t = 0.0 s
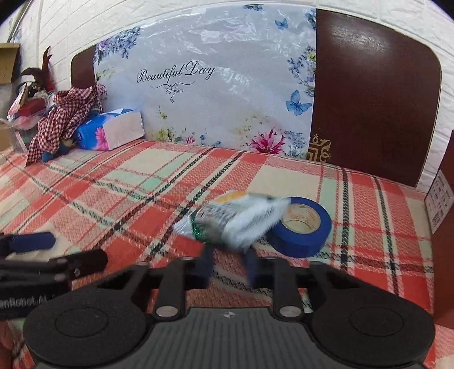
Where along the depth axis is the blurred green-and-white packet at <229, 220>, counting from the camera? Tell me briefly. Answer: Roughly 12.6 centimeters.
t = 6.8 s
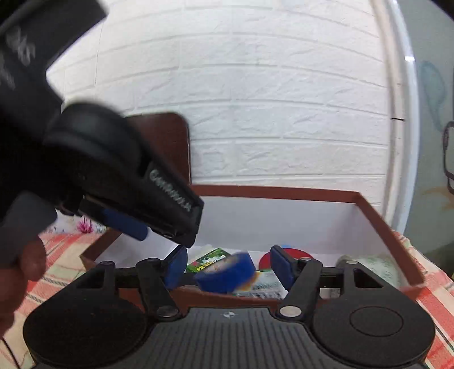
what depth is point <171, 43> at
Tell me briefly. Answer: Depth: 32.7 centimeters.
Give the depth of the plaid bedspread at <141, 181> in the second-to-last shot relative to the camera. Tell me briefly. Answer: Roughly 24.4 centimeters.
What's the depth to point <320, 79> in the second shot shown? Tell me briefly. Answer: The depth is 36.3 centimeters.
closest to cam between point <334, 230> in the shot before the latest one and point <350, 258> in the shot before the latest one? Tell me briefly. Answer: Point <350, 258> in the shot before the latest one is in front.
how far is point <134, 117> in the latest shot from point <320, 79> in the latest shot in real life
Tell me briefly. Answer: The distance is about 38.7 centimeters.
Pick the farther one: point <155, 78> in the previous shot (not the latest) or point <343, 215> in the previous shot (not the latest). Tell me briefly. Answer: Looks like point <155, 78> in the previous shot (not the latest).
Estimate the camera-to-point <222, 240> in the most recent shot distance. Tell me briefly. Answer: Point <222, 240> in the most recent shot sits about 31.8 centimeters away.
